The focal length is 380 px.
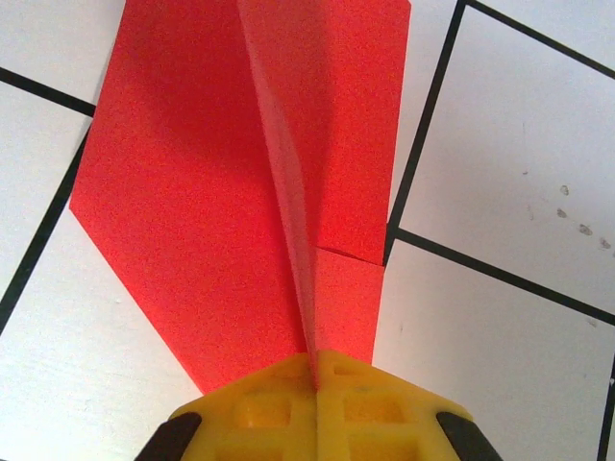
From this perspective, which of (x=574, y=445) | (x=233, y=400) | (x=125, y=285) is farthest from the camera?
(x=574, y=445)

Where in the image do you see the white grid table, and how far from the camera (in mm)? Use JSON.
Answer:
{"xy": [500, 144], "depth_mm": 143}

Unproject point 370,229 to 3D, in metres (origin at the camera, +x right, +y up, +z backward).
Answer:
(0.021, 0.002, -0.128)

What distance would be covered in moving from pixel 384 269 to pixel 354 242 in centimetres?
1.4

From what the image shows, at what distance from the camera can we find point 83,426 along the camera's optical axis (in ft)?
0.34

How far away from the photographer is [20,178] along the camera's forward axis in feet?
0.36

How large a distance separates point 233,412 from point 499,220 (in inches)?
4.56

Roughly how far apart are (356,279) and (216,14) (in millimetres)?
100

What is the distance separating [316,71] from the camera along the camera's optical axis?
0.428 ft

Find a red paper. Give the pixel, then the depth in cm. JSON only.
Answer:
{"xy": [193, 173], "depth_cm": 11.8}

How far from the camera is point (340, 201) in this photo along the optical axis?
12.7cm

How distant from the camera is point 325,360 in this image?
3.35 inches

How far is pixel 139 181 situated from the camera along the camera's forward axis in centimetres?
11.5

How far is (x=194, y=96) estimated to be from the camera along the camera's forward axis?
0.12 metres

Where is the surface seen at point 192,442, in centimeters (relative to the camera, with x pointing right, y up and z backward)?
(-1.7, -3.2, -5.7)

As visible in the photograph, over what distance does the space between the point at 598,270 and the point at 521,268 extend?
0.112 ft

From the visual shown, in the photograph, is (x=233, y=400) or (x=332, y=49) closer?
(x=233, y=400)

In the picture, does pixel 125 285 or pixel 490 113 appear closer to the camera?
pixel 125 285

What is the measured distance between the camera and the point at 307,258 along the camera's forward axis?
0.399ft
